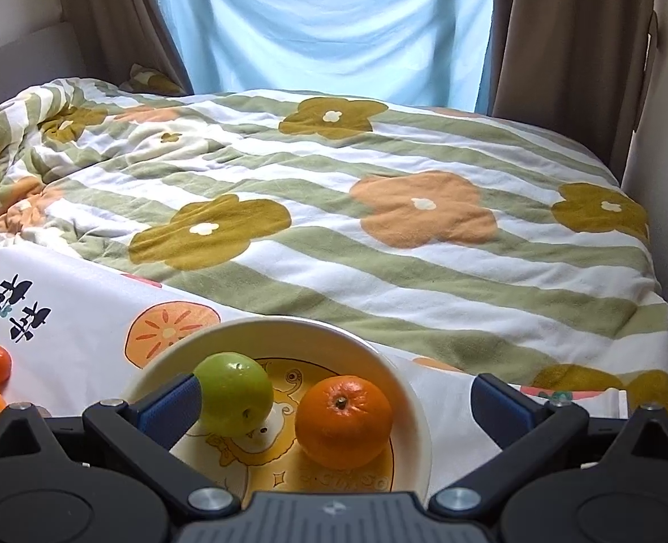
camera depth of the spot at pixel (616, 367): 18.9 inches.
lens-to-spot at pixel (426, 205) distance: 31.4 inches.
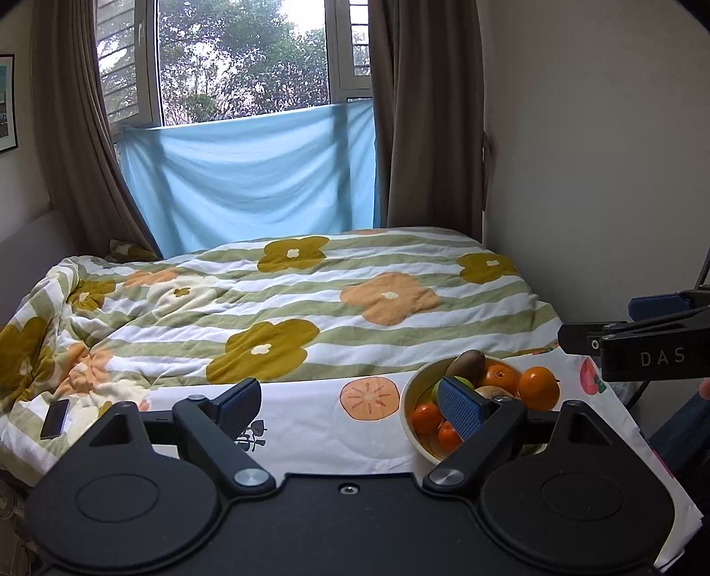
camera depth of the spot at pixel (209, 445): 2.8 inches.
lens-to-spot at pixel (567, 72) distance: 27.1 inches.
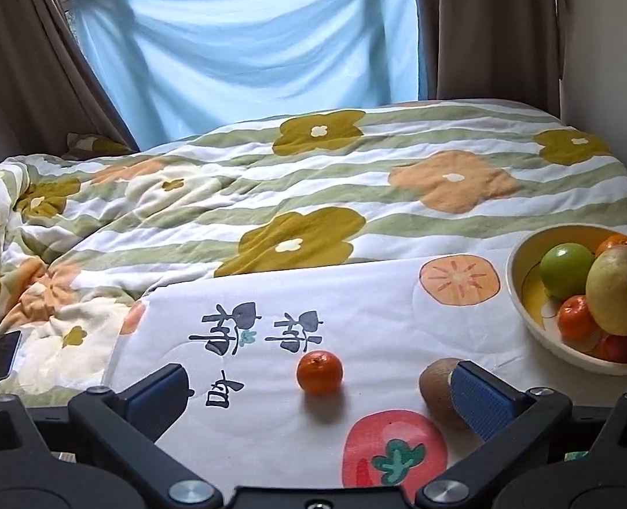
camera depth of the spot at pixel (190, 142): 52.2 inches.
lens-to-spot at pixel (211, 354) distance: 15.4 inches.
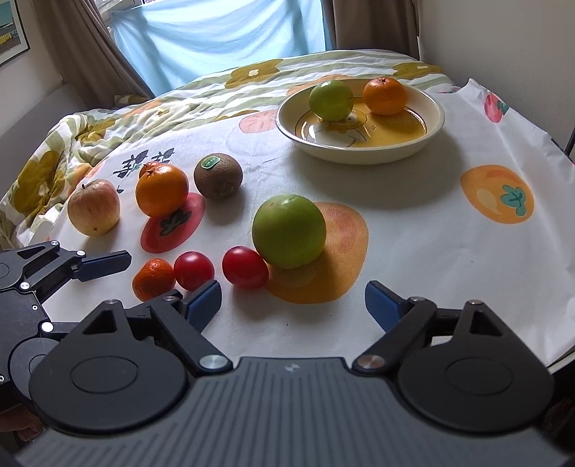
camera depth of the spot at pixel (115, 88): 54.9 inches.
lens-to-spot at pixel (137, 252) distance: 9.7 inches.
